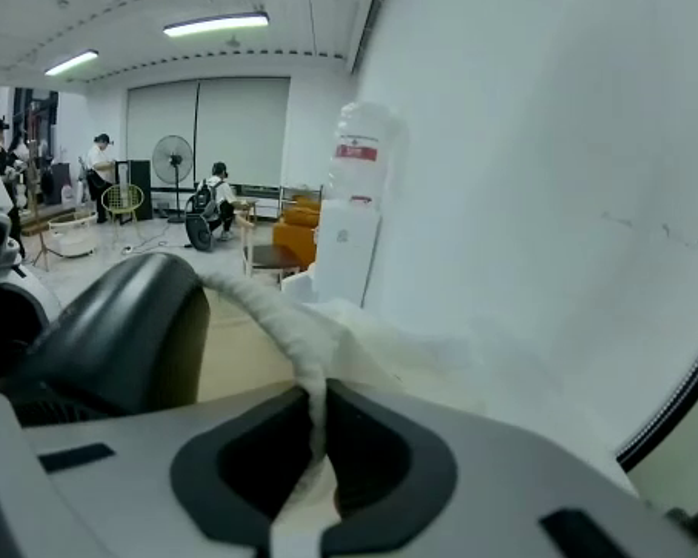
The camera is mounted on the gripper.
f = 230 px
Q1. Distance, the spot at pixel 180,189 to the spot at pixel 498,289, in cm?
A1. Around 483.8 cm, point to point.

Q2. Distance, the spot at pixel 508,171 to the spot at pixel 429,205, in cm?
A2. Around 30.2 cm, point to point.

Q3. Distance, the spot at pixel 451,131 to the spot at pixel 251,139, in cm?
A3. Around 429.7 cm, point to point.

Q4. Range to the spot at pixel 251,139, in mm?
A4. 3607 mm.

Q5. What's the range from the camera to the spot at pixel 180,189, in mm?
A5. The spot at pixel 180,189 sits about 3454 mm away.

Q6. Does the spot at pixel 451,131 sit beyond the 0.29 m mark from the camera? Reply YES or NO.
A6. YES

